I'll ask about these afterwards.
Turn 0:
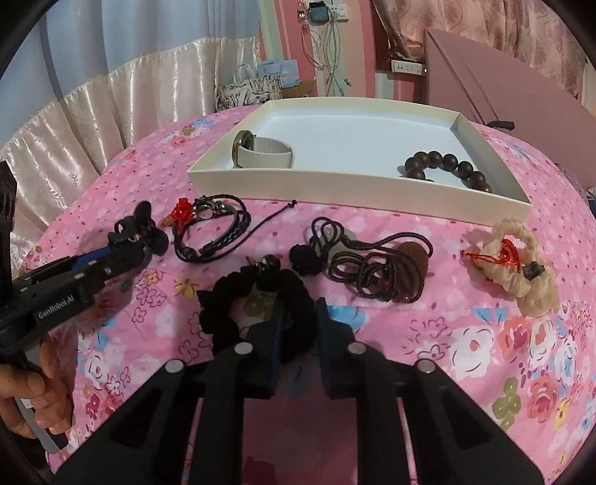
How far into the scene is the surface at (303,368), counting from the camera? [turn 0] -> 104 millimeters
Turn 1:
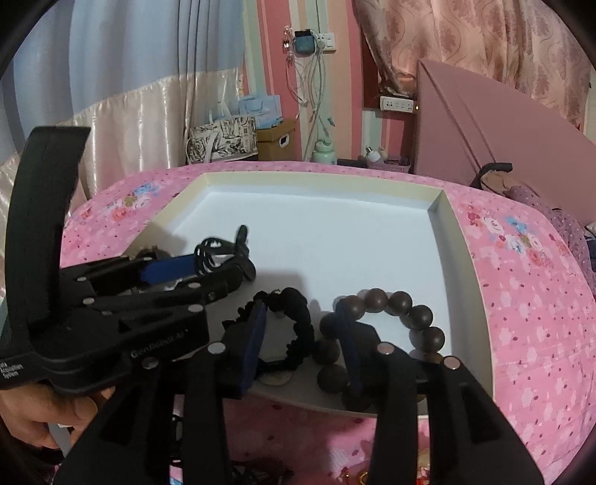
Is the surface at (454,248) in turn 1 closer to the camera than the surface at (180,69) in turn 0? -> Yes
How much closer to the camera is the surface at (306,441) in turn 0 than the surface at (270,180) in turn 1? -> 214 millimeters
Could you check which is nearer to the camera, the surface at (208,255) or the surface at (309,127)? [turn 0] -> The surface at (208,255)
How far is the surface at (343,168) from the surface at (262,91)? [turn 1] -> 848 millimeters
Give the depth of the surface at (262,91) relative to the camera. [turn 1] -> 891 millimeters
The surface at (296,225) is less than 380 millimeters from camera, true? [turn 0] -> Yes
